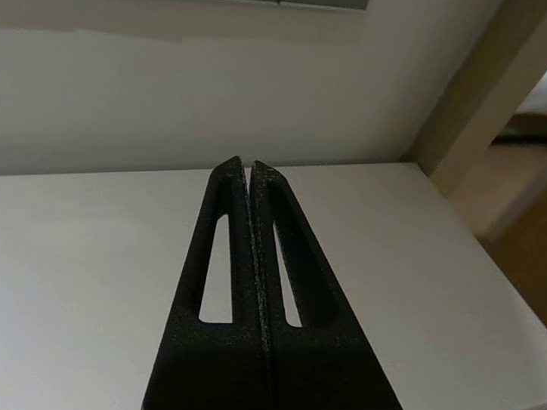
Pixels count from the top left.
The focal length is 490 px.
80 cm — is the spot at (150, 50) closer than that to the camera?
yes

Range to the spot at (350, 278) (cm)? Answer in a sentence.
Seen from the camera, the spot at (350, 278) lies at a depth of 45.6 cm.

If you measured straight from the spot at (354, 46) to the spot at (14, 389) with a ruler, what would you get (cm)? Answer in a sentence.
The spot at (354, 46) and the spot at (14, 389) sit about 39.3 cm from each other.

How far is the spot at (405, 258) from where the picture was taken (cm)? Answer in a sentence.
The camera is separated from the spot at (405, 258) by 49.7 cm.

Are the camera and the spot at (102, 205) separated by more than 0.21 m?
yes

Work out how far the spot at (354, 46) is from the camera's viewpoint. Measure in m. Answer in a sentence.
The distance between the lens and the spot at (354, 46) is 0.462 m.

